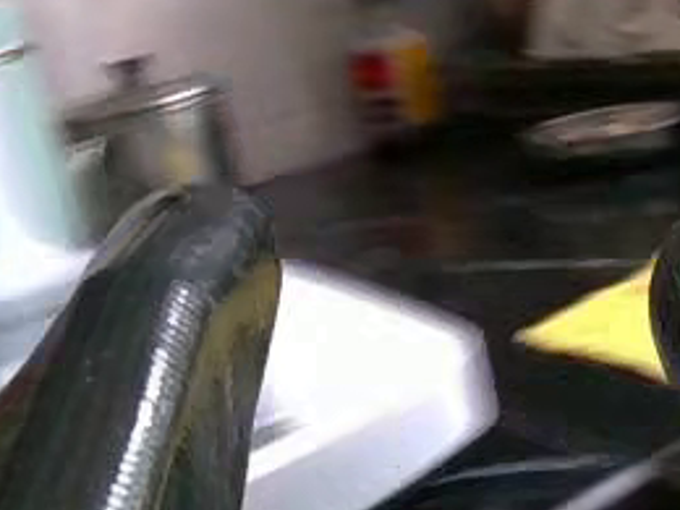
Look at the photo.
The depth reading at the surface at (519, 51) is 32.0 inches.
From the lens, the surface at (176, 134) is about 24.6 inches away.
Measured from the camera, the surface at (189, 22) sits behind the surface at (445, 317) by 14.3 inches.
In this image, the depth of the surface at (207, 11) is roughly 32.2 inches.
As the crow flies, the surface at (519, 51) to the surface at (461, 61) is 2.7 inches.
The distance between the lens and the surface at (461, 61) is 34.2 inches.
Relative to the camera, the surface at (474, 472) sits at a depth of 12.9 inches.
